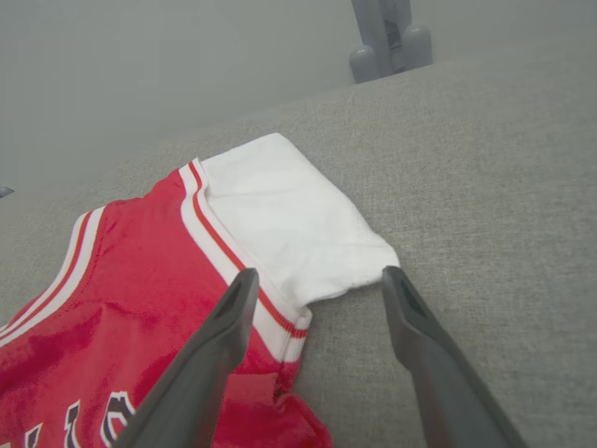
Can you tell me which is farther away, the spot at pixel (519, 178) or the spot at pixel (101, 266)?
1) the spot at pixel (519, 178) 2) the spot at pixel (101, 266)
2
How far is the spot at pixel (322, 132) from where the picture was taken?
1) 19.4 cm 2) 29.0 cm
1
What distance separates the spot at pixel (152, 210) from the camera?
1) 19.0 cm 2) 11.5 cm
1
